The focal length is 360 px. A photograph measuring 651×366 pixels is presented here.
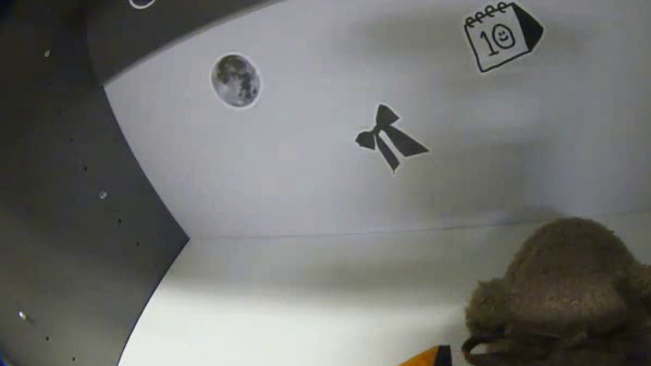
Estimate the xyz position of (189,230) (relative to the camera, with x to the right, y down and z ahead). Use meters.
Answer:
(-0.159, 0.055, 0.374)

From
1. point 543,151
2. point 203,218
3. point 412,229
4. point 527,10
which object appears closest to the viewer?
point 527,10

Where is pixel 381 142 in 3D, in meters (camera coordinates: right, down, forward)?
(0.037, -0.031, 0.230)

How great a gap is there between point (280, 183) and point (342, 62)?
122mm

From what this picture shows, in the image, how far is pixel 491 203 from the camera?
0.229 m

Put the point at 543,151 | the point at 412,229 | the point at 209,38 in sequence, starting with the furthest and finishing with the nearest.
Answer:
the point at 412,229 > the point at 209,38 > the point at 543,151

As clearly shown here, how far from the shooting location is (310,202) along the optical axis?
0.285m

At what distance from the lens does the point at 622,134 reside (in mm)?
159

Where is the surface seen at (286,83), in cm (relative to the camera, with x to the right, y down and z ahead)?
(-3.0, -7.3, 22.6)

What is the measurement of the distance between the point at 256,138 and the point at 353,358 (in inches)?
7.24

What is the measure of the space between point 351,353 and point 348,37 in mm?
215

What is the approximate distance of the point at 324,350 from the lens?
204mm

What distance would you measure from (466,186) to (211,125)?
0.204 metres

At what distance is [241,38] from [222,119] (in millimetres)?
72

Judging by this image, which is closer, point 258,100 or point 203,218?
point 258,100

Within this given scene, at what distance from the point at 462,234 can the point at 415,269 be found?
0.049m

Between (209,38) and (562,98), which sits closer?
(562,98)

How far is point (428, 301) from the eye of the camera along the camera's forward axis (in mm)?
207

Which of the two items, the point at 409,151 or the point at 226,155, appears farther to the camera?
the point at 226,155

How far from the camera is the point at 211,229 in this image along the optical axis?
1.178 feet

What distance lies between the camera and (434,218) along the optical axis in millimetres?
255

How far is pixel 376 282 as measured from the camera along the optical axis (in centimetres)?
23.8

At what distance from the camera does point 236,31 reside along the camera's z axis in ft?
0.701
